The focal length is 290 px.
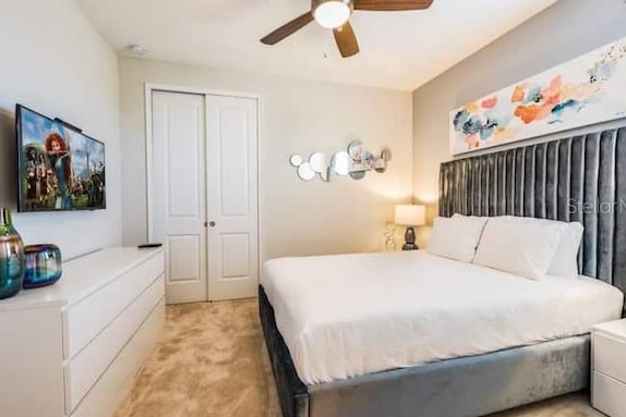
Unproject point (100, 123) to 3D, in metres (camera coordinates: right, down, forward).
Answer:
(-1.96, -0.79, 2.68)

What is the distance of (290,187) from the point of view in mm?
3724

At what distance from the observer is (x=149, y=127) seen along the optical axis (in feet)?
10.6

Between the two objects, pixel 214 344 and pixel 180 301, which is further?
pixel 180 301

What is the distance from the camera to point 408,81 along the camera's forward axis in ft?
12.6

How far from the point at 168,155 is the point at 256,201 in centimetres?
113

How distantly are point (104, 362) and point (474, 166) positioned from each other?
336 centimetres

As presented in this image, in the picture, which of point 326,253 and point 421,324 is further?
point 326,253

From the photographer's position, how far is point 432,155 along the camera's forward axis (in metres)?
3.81

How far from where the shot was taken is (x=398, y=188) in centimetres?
416

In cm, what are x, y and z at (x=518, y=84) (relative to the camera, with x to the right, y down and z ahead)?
(180, -109, 259)

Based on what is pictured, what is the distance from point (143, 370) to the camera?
80.9 inches

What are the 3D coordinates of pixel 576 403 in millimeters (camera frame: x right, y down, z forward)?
(1546, 1147, 1765)

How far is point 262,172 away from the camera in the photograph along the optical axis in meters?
3.60

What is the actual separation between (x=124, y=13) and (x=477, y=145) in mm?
3452

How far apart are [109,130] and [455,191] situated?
3664mm

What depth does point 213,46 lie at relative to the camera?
2.92 meters

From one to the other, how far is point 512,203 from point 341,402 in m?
2.24

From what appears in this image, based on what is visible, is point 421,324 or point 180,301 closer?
point 421,324

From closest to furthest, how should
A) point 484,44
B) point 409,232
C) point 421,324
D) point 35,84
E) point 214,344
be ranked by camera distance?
point 421,324
point 35,84
point 214,344
point 484,44
point 409,232

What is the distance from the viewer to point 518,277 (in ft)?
6.68

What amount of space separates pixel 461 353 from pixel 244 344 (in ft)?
5.34

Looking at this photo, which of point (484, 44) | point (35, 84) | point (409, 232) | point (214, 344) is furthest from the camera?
point (409, 232)
